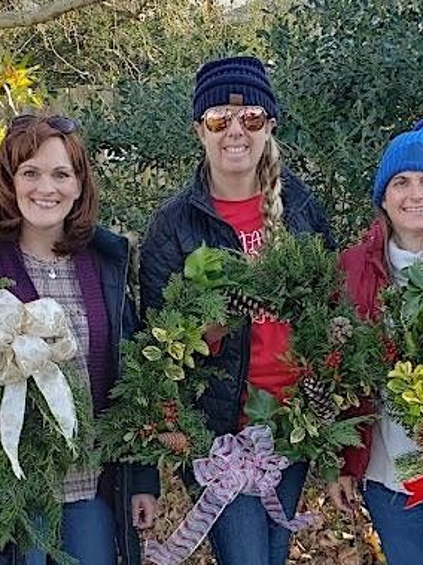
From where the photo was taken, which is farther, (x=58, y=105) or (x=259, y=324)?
(x=58, y=105)

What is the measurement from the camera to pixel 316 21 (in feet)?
13.6

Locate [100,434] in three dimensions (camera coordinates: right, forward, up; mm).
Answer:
(-329, 2821, -448)

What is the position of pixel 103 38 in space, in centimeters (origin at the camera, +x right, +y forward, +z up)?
(-116, 1091, 259)

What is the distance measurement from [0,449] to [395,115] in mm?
2099

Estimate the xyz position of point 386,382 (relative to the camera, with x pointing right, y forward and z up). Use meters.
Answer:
(0.52, 2.83, -0.29)

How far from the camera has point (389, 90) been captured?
12.6 feet

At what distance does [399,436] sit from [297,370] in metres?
0.38

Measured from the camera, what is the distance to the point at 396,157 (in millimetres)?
2865

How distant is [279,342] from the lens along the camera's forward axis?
3.02 meters

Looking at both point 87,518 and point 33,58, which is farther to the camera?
point 33,58

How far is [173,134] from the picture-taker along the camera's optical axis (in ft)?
15.4

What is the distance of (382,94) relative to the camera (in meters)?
3.83

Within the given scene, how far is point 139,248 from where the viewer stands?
317 cm

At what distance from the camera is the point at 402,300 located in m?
2.78

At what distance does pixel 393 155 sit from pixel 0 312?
121 centimetres

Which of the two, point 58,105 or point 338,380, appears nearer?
point 338,380

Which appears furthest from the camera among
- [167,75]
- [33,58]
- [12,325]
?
[33,58]

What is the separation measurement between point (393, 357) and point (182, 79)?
96.7 inches

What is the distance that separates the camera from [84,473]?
9.38ft

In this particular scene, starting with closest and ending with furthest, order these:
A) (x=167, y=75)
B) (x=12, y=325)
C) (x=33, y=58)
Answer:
(x=12, y=325) → (x=167, y=75) → (x=33, y=58)

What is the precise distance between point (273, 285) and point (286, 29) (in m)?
1.77

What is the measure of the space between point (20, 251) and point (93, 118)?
229 cm
